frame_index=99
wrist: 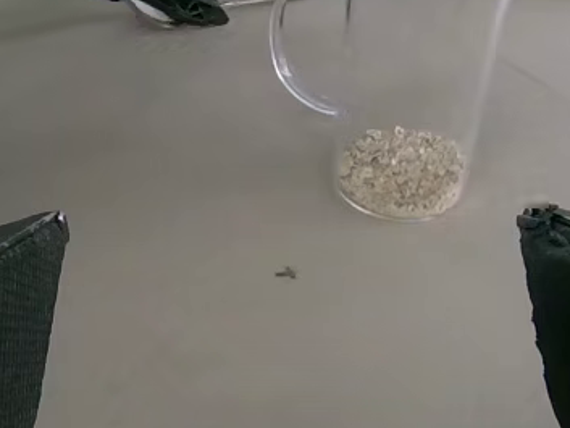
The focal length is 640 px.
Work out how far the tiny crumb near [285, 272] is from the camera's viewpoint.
9.6 inches

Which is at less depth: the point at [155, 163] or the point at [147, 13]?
the point at [155, 163]

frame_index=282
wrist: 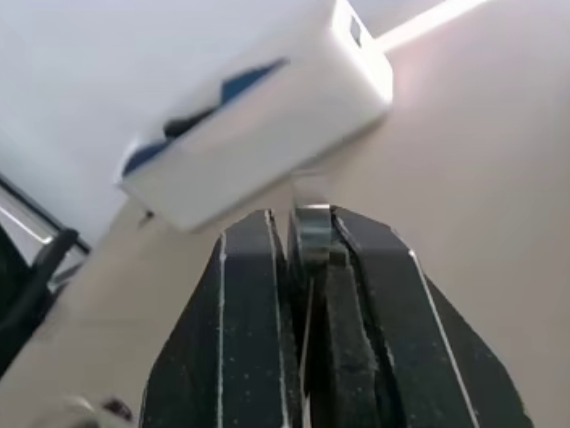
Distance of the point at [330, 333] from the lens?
2.7 inches

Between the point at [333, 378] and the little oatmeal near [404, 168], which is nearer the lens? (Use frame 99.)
the point at [333, 378]

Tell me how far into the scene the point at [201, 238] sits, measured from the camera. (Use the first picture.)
10.2 inches

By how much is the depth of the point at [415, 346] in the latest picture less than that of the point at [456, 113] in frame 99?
7.6 inches

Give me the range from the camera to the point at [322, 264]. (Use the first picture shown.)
9.7 inches

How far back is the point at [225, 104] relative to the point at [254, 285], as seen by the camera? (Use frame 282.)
16.1 inches

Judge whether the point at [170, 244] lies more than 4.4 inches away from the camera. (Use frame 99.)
yes

